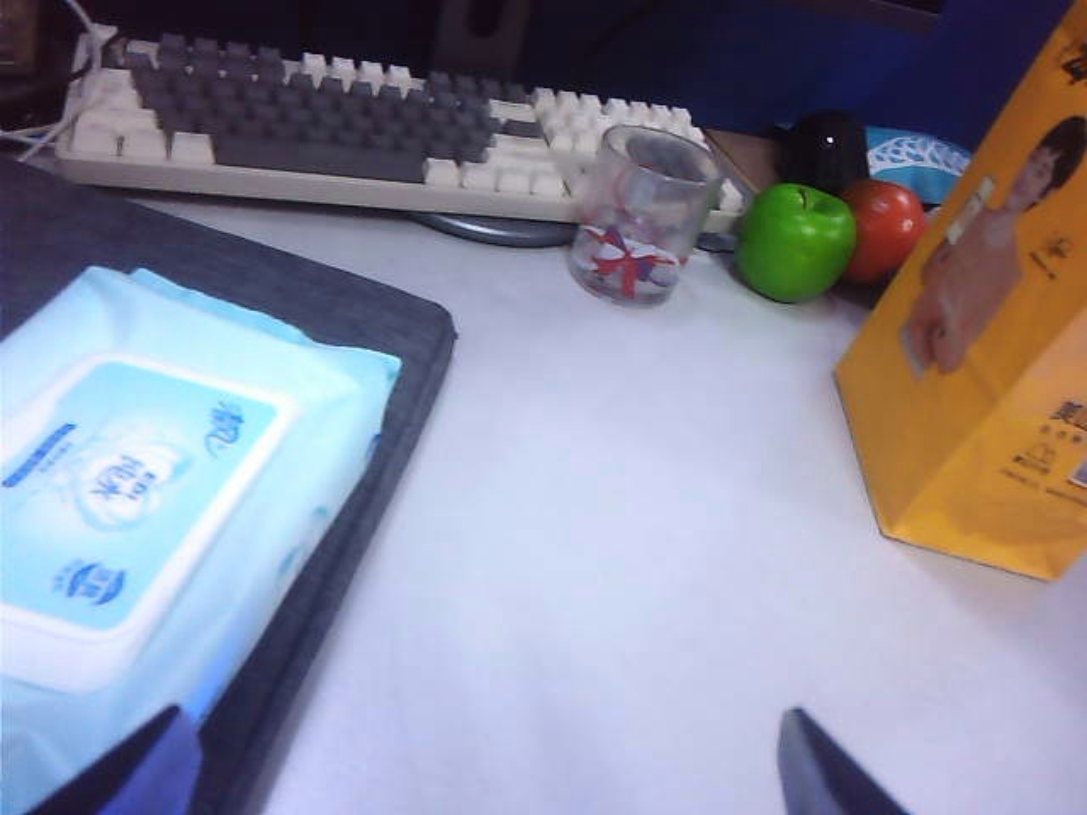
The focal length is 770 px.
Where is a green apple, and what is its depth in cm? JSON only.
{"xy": [799, 230], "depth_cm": 52.3}
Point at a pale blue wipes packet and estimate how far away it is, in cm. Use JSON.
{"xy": [191, 442], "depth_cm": 23.2}
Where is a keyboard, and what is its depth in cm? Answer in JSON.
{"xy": [201, 114], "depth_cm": 45.1}
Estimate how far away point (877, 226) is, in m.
0.56
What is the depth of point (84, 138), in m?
0.41
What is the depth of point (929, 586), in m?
0.37
